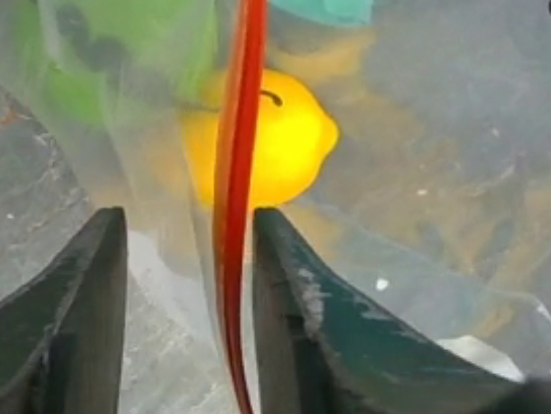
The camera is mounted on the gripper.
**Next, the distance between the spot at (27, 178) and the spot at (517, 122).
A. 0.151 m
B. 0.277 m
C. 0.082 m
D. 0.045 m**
B

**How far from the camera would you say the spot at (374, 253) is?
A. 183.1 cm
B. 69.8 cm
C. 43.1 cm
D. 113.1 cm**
C

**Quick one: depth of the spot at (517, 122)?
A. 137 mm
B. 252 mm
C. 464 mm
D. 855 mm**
C

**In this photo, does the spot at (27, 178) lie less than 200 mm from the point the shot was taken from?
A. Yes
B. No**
B

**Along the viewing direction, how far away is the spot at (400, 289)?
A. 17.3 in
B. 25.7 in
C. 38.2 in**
A

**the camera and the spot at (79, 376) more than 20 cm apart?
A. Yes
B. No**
B

